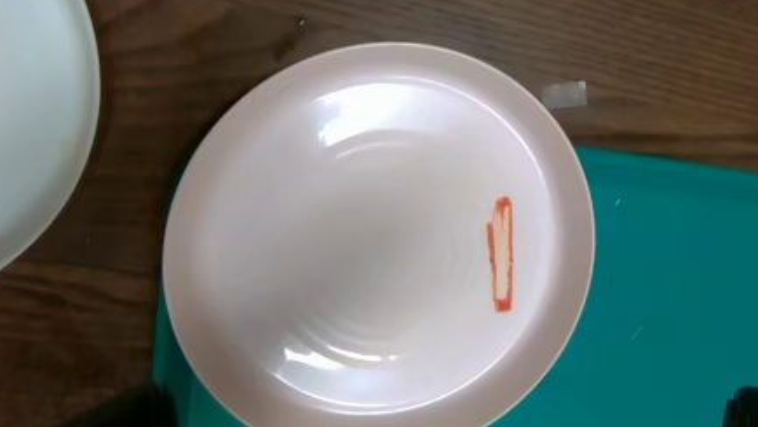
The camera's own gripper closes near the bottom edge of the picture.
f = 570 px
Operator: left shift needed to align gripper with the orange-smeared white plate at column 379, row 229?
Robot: yes
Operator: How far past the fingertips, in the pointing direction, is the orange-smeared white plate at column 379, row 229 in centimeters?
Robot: 16.1 centimetres
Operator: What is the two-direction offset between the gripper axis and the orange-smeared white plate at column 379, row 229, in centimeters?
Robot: left by 3.3 centimetres, down by 4.9 centimetres
